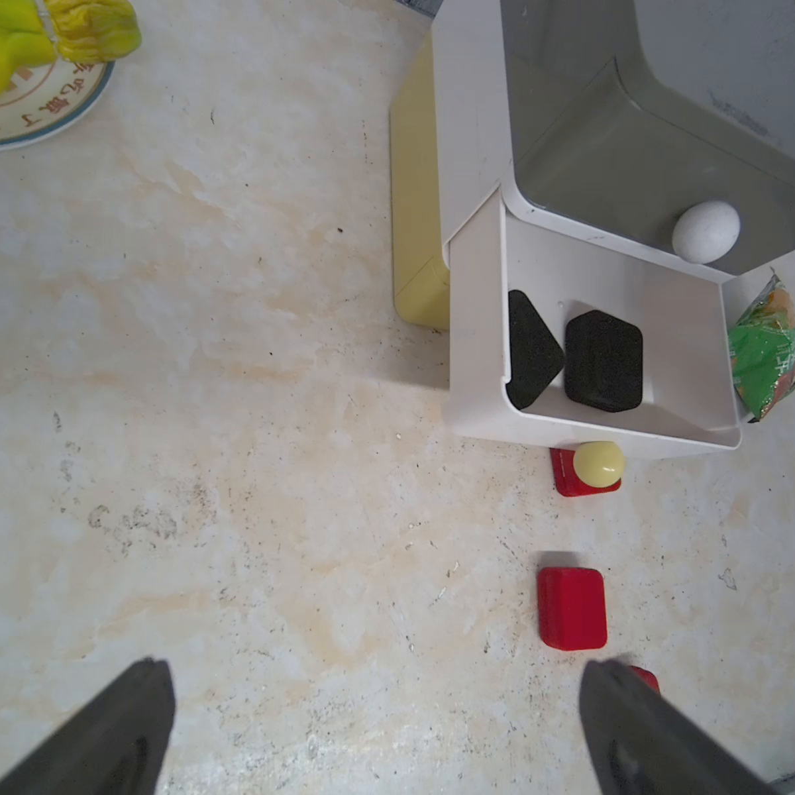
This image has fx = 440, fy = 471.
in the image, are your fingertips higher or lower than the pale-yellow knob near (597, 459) Lower
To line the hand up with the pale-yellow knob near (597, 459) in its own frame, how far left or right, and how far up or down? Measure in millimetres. Right by 145 millimetres and down by 56 millimetres
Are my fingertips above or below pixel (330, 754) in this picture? Above
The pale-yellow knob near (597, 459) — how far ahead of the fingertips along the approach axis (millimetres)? 174 millimetres
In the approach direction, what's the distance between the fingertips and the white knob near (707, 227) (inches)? 7.1 inches
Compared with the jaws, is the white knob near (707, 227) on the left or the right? Right
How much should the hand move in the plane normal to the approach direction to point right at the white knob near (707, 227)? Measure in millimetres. Right by 174 millimetres and up by 69 millimetres
